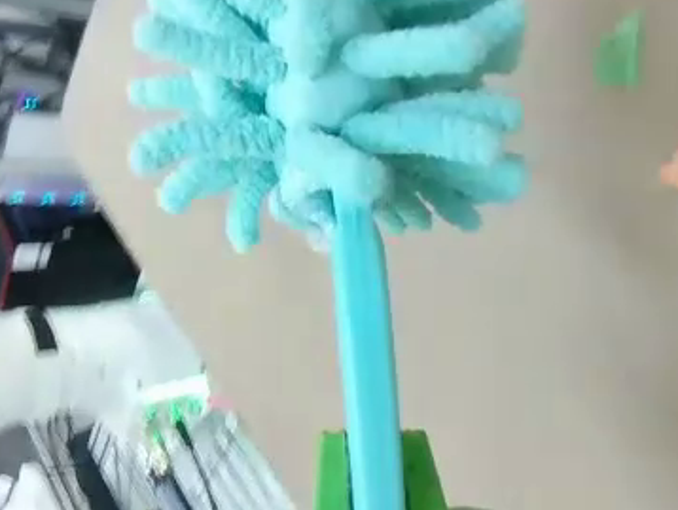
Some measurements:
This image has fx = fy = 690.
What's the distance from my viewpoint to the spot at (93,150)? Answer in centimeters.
approx. 66.0 cm
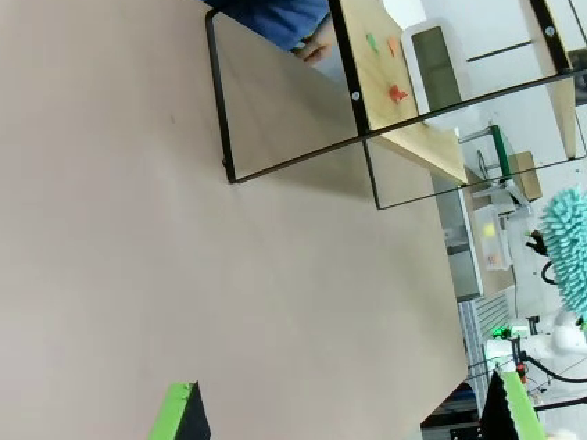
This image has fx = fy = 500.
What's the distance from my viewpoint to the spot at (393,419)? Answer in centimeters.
approx. 71.8 cm
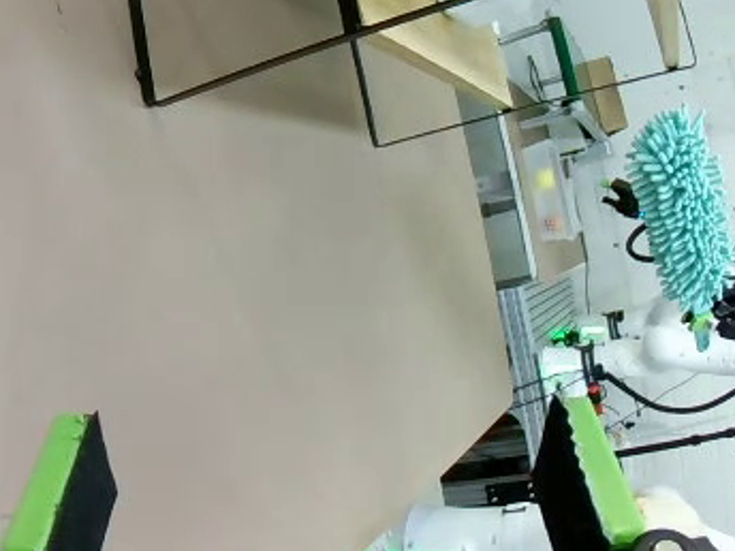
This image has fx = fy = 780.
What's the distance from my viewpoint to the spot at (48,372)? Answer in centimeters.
approx. 37.4 cm
